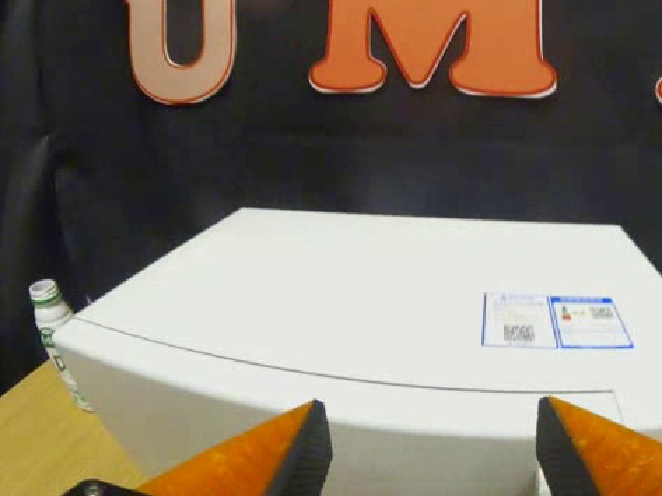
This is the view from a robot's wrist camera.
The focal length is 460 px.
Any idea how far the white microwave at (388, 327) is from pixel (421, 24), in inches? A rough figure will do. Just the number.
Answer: 20
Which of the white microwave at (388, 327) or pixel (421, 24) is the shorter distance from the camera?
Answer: white microwave at (388, 327)
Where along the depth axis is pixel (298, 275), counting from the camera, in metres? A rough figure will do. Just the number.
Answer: 0.31
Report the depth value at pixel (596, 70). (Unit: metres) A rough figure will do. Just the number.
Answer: 0.49
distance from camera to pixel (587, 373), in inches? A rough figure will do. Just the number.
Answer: 7
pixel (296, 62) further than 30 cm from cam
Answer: Yes
